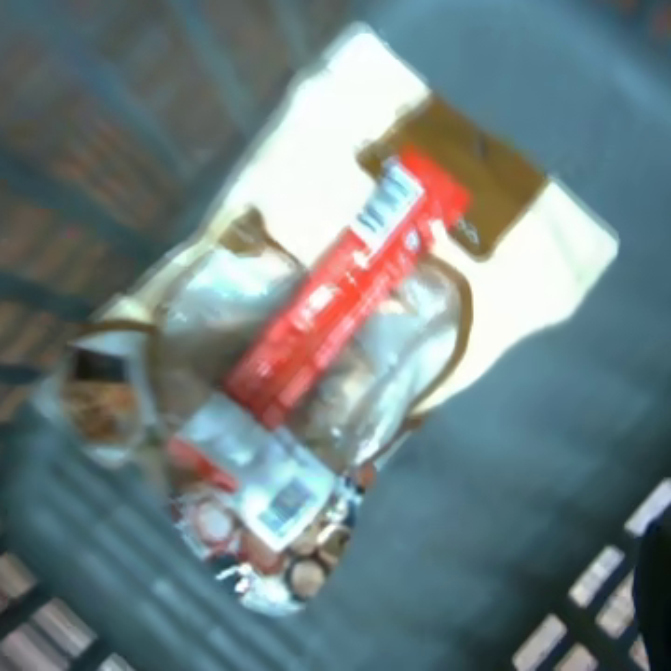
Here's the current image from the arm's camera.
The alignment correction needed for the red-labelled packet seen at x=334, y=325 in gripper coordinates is 1 cm right and 3 cm down.
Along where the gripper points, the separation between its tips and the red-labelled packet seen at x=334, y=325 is 15 cm.
